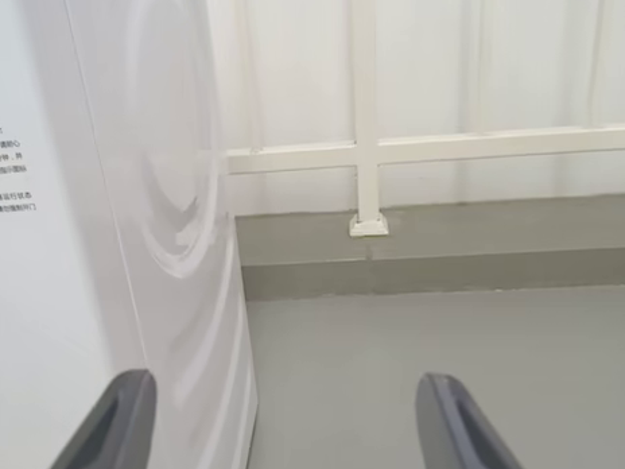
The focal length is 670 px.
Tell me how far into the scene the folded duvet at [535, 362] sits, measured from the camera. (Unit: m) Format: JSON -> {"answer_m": null}
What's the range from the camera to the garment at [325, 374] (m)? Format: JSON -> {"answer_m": null}
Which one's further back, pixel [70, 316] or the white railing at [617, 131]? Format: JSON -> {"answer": "white railing at [617, 131]"}
